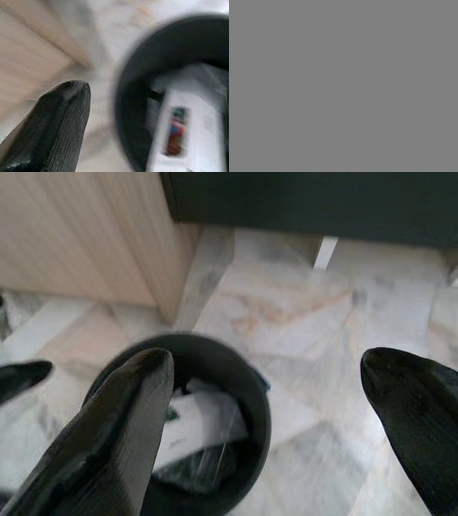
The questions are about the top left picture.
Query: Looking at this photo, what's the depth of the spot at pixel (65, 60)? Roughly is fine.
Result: 62 centimetres.
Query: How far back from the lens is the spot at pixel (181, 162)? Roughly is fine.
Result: 31 centimetres.
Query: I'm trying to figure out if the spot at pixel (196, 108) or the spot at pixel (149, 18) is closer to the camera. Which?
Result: The spot at pixel (196, 108).
